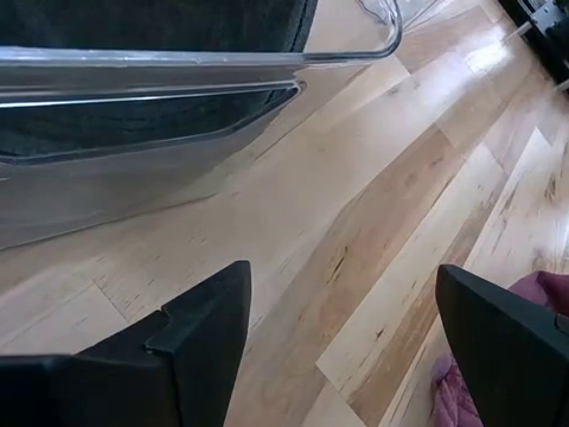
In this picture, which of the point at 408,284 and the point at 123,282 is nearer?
the point at 123,282

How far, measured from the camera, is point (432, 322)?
0.218 meters

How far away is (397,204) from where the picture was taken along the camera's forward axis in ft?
0.806

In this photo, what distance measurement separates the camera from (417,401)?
0.623 ft

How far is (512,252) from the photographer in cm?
28.9

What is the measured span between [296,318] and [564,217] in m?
0.334

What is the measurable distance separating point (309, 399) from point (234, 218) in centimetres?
8.7

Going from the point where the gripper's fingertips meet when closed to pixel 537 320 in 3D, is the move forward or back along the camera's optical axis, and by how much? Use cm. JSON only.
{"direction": "back", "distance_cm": 4.1}

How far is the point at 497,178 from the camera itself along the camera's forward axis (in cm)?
32.5

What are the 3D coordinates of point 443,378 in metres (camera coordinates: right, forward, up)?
(0.081, 0.186, -0.084)

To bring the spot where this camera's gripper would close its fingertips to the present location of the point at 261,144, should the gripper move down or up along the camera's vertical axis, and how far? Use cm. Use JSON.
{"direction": "up", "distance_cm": 5.8}

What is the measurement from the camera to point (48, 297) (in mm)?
136

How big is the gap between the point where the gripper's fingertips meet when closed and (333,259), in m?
0.095

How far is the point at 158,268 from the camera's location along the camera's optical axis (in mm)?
157

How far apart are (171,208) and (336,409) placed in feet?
0.377

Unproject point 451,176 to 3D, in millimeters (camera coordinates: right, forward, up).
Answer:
(130, 290, 29)

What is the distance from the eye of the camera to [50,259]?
0.141 meters

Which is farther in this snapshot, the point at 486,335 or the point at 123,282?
the point at 123,282

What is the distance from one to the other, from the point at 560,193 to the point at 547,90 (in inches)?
7.55

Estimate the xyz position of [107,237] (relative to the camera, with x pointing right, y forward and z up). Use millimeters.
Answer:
(-67, 153, -9)

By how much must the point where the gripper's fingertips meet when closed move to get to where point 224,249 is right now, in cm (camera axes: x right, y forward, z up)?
(-4.7, 6.7, 0.4)

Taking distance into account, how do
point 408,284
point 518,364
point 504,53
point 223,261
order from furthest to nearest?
point 504,53 → point 408,284 → point 223,261 → point 518,364

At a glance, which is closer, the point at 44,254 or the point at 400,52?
the point at 44,254

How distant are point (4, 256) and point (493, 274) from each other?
0.279 meters

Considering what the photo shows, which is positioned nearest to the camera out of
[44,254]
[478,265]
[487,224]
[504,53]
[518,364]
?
[518,364]

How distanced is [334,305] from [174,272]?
80 millimetres

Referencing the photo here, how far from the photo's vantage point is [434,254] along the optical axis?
243 millimetres
